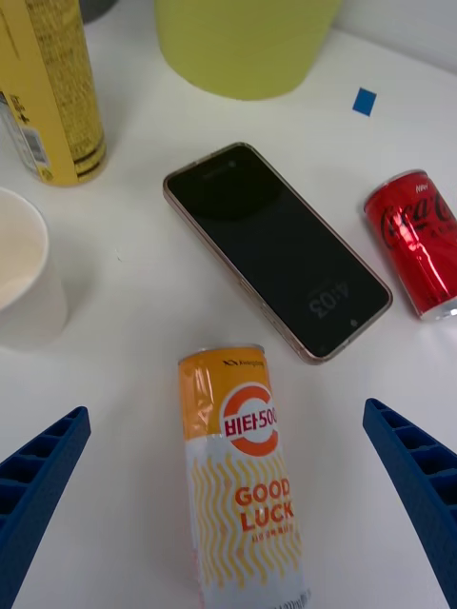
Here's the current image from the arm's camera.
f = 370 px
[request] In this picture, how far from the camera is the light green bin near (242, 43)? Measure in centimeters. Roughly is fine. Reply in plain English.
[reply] In this image, the depth of the light green bin near (242, 43) is roughly 30 cm.
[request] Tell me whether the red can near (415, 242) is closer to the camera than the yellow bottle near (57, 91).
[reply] No
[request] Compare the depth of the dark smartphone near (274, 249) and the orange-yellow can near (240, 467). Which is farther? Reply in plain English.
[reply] In this photo, of the dark smartphone near (274, 249) and the orange-yellow can near (240, 467), the more distant one is the dark smartphone.
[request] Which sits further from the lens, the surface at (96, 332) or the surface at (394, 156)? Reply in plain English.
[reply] Ranking the surface at (394, 156) and the surface at (96, 332) by depth, the farther comes out as the surface at (394, 156).
